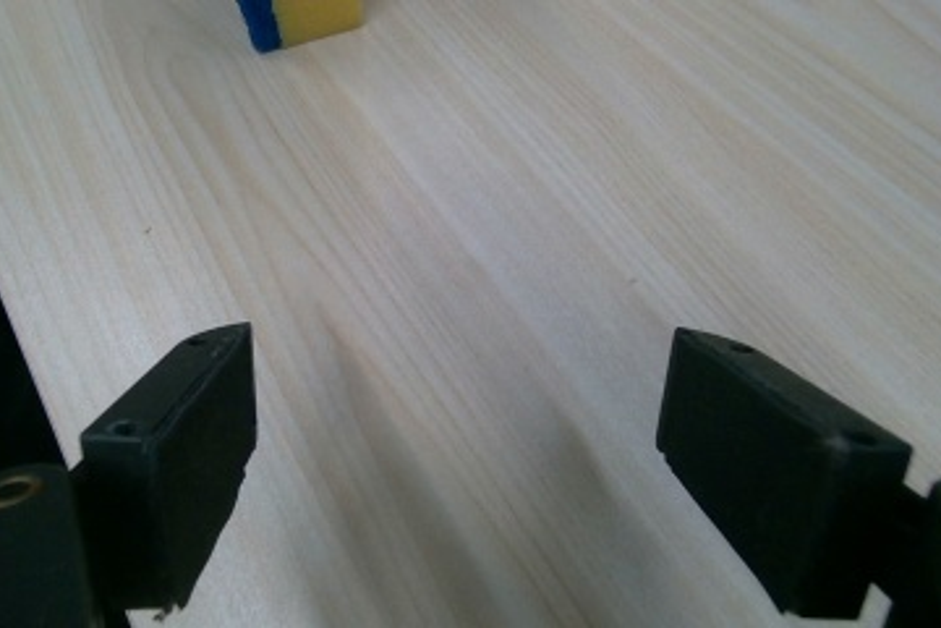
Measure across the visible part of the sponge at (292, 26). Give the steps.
Physical span ≈ 3.1 cm
Edge pixels: (249, 26), (354, 26)
Span in the image = 354 - 249 = 105 px
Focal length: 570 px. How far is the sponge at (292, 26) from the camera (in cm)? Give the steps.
Depth = focal length * physical span / span in the image = 570 * 3.1 / 105 = 16.8 cm
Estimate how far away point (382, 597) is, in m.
0.116
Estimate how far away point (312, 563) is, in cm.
11.9
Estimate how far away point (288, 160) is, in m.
0.155
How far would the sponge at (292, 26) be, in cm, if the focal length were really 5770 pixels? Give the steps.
Depth = focal length * physical span / span in the image = 5770 * 3.1 / 105 = 170.4 cm
